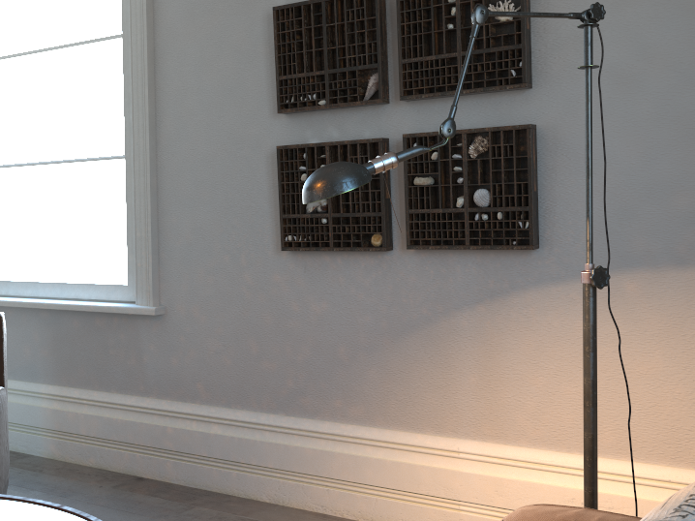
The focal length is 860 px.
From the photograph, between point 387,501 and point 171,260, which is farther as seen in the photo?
point 171,260

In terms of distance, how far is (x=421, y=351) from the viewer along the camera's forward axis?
317 centimetres

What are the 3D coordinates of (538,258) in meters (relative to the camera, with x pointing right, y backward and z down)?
(0.64, -2.93, -0.01)

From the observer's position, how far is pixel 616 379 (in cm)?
283

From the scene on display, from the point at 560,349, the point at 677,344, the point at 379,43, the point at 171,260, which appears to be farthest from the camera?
the point at 171,260

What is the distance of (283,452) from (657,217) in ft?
5.51

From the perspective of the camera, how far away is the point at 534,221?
2.89m

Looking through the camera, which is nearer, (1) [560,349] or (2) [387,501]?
(1) [560,349]

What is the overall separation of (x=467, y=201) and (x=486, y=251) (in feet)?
0.62

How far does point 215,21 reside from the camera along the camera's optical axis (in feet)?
11.7

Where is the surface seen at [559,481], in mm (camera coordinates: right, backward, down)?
(701, -2904, 734)

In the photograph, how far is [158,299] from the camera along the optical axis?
3801 millimetres

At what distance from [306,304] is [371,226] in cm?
46

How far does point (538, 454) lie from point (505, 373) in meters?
0.29

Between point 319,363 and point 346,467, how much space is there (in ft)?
1.34

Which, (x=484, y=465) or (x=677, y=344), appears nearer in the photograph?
(x=677, y=344)

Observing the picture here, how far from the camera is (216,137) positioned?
3.60 meters

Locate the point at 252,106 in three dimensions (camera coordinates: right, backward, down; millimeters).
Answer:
(-392, -3502, -634)

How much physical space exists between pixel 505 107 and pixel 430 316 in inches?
30.8

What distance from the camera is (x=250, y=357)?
3561mm

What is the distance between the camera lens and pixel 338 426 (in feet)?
11.0

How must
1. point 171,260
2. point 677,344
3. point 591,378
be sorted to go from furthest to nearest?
point 171,260
point 677,344
point 591,378

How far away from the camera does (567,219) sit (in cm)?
288
